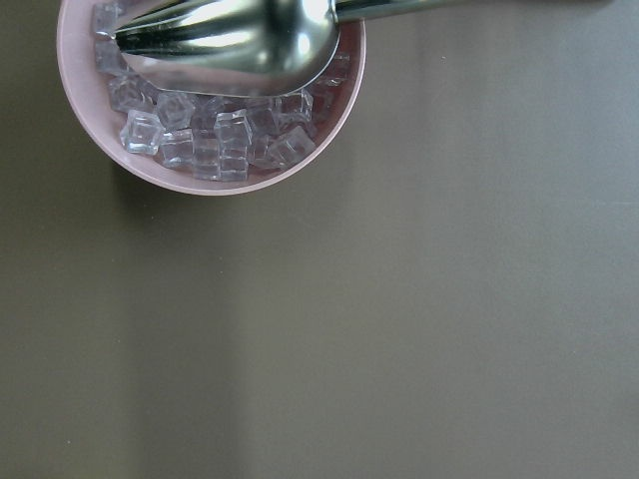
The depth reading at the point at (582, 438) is 41 cm.
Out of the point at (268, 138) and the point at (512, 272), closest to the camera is the point at (268, 138).
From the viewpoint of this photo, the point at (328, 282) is 40 cm away.
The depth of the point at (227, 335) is 40 cm.
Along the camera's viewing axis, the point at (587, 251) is 41 cm out.
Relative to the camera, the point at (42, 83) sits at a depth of 39 cm.
